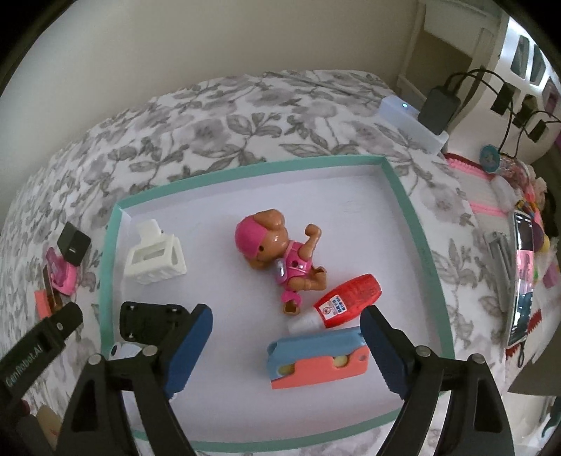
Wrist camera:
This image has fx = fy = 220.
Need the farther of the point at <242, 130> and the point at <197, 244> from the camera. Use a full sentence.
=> Of the point at <242, 130> and the point at <197, 244>, the camera is farther from the point at <242, 130>.
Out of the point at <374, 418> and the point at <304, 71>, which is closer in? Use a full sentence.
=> Weighing the point at <374, 418> against the point at <304, 71> for camera distance, the nearer is the point at <374, 418>.
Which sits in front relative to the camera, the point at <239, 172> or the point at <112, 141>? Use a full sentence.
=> Out of the point at <239, 172> and the point at <112, 141>, closest to the camera is the point at <239, 172>.
